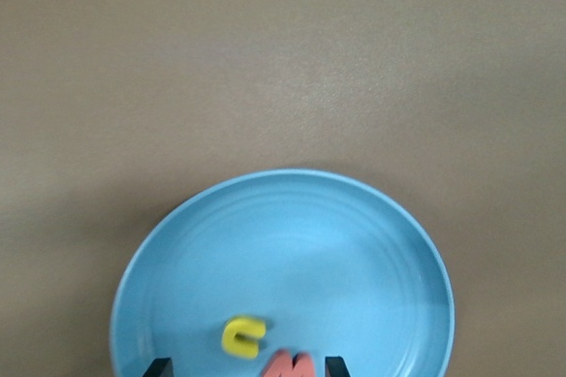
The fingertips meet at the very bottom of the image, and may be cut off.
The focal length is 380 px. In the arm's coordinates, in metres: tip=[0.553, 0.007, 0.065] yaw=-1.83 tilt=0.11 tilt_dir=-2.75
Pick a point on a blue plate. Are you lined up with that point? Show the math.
Blue plate: pixel (369, 253)
Spot straight below the gripper: (247, 310)
Gap right in the image ≈ 0.075 m
Gap up in the image ≈ 0.034 m
Image right, in the arm's axes = (cos(yaw), sin(yaw)) = (cos(-1.83), sin(-1.83)) = (-0.256, -0.967)
Image up, in the arm's axes = (-sin(yaw), cos(yaw)) = (0.967, -0.256)
Move = gap right · image right + gap up · image up = 0.075 · (-0.256, -0.967) + 0.034 · (0.967, -0.256) = (0.014, -0.081) m
New position = tip + move = (0.553, 0.007) + (0.014, -0.081) = (0.567, -0.074) m
Distance to move = √(0.014² + (-0.081)²) = 0.082 m
Lined up (within 0.02 m)? 0.082 ≥ 0.02, so no
